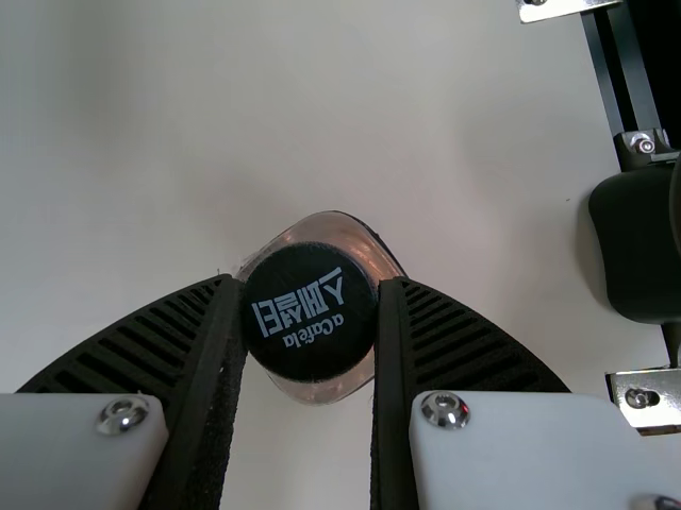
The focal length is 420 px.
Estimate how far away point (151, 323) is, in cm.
9.9
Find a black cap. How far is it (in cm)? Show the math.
Pixel: (309, 302)
Edges: (309, 243), (309, 380)
Span in pixels = 380 − 243 = 137 px
True span ≈ 3.8 cm
Distance = focal length × true span / span in pixels = 420 × 3.8 / 137 = 11.6 cm
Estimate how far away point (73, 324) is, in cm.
29.4
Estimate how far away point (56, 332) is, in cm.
29.5
